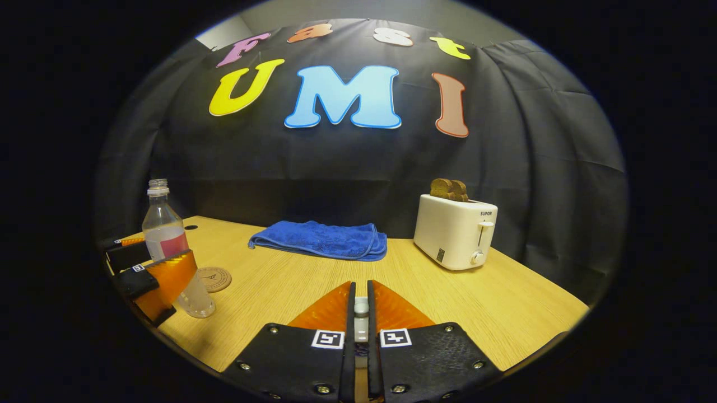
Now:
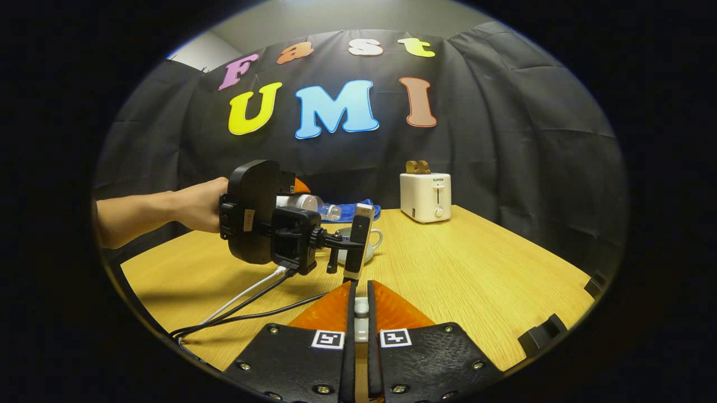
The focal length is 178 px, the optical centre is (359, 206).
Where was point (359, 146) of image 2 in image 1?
[369, 148]
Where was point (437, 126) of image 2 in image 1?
[469, 138]
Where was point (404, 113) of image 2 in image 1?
[433, 115]
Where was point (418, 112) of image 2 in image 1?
[450, 116]
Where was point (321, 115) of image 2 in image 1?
[324, 100]
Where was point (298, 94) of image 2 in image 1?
[301, 73]
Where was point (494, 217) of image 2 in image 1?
[518, 256]
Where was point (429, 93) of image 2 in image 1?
[463, 97]
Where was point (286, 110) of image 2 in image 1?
[281, 90]
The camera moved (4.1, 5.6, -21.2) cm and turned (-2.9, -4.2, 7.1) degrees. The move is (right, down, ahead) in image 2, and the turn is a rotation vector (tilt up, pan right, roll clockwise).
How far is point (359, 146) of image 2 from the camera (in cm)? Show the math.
In image 1: (369, 148)
Lens distortion: too large to triangulate
Estimated depth ~ 69.2 cm
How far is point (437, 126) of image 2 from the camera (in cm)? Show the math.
In image 1: (469, 138)
Lens distortion: too large to triangulate
Estimated depth ~ 67.4 cm
